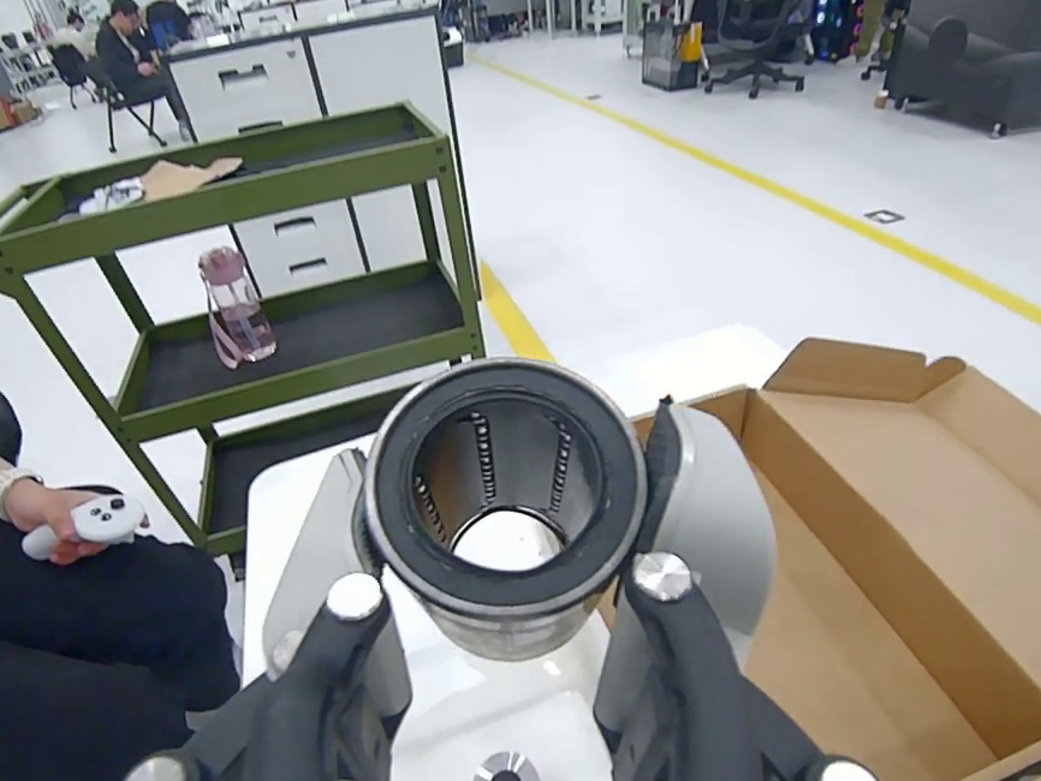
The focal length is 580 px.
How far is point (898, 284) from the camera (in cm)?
175.3
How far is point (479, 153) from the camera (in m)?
3.21
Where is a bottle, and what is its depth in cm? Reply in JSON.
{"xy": [241, 331], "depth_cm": 106.9}
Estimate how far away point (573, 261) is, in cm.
212.7
